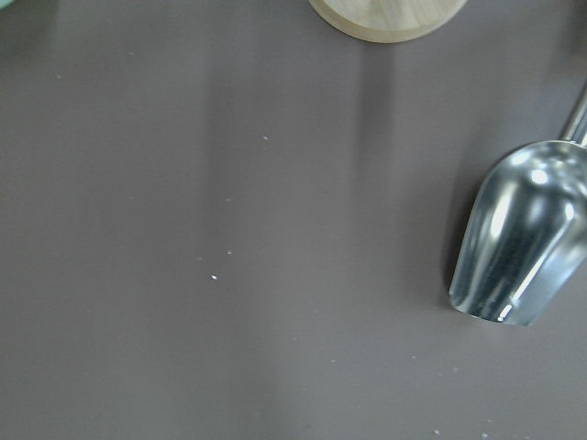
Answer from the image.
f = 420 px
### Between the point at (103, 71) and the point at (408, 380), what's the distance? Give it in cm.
30.9 cm.

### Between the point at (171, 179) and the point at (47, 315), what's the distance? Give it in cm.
13.1 cm.

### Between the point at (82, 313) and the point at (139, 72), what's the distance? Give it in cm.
17.1 cm.

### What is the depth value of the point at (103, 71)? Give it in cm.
28.7 cm.

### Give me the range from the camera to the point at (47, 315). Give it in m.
0.297 m.

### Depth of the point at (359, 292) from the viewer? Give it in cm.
31.2 cm.

